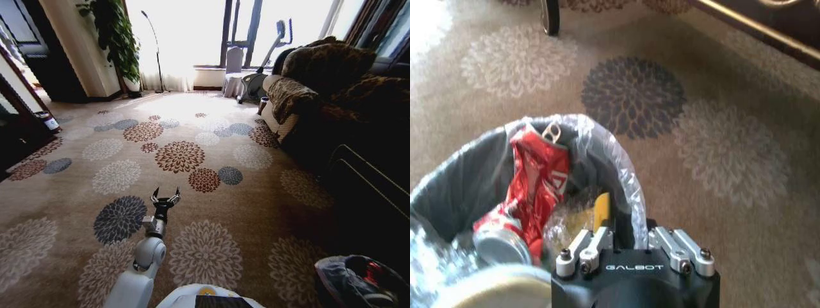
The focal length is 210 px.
Query: How far away from the viewer does the caster wheel at (549, 17) sit? No need to be exact.
Result: 0.89 m
Query: Estimate how far from the lens the spot at pixel (728, 237) is. No need to be exact.
Result: 0.50 m
Query: How far does the camera sit from the spot at pixel (795, 279)? No need to be exact.
Result: 0.46 m
Query: Looking at this photo, would you say the spot at pixel (545, 42) is nearer to the camera than the spot at pixel (661, 174)?
Result: no
Query: Compare the depth of the spot at pixel (745, 120) and the spot at pixel (645, 29); which is closer to the camera?
Result: the spot at pixel (745, 120)
